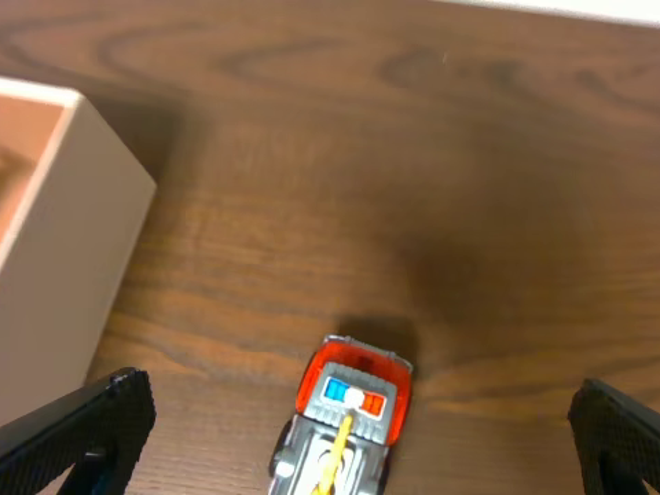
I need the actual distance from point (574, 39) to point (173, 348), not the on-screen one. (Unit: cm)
40.7 centimeters
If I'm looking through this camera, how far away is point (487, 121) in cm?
34.6 centimeters
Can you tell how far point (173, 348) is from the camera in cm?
29.4 centimeters
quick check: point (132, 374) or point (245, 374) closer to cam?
point (132, 374)
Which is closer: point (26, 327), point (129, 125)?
point (26, 327)
